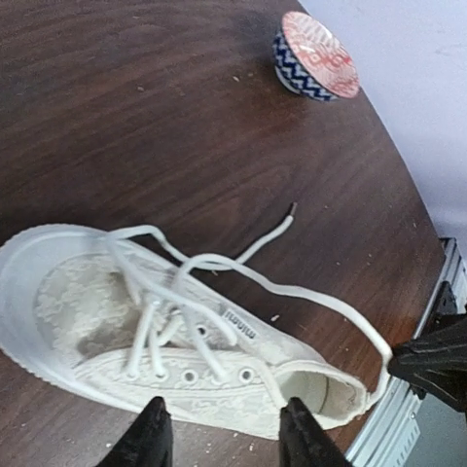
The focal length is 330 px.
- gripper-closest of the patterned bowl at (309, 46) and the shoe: the shoe
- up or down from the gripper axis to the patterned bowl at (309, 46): up
